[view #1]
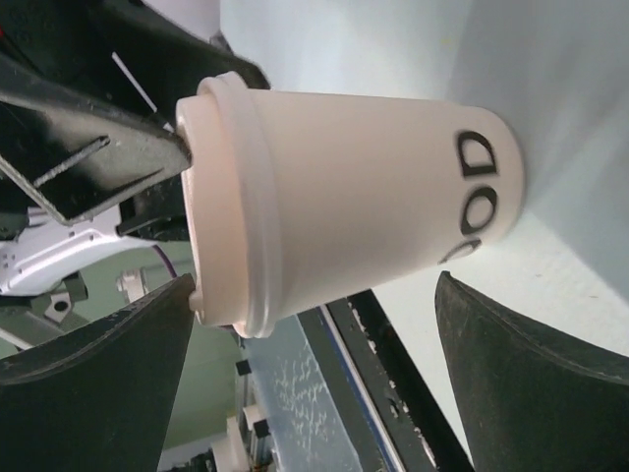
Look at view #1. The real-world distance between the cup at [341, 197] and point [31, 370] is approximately 0.08 m.
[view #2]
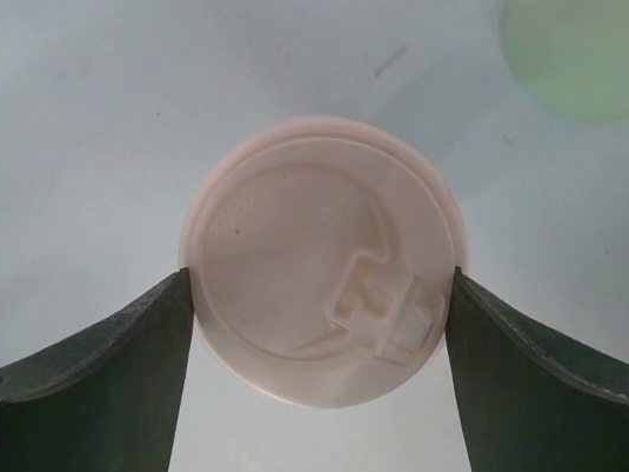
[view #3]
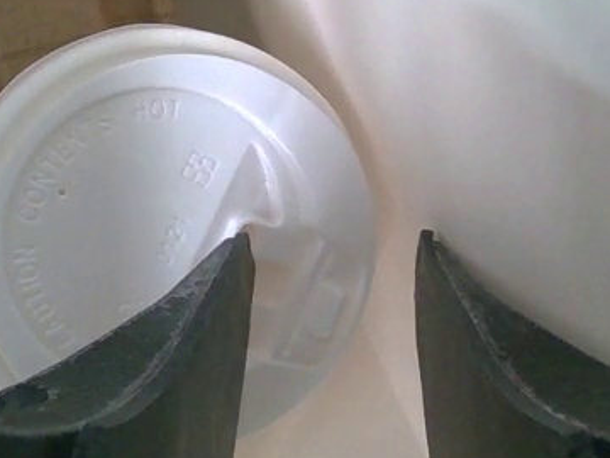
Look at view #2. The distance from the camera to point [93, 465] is 0.08 m.
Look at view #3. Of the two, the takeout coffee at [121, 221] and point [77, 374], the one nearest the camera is point [77, 374].
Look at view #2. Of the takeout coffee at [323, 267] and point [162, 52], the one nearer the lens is the takeout coffee at [323, 267].
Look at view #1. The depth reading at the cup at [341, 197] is 0.12 m.
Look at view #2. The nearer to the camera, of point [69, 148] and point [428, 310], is point [428, 310].
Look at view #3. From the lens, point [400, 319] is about 0.16 m away.
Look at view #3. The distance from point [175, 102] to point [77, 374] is 0.07 m.
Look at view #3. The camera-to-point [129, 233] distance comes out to 0.15 m.
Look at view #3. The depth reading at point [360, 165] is 0.15 m.
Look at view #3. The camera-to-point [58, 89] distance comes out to 0.13 m.
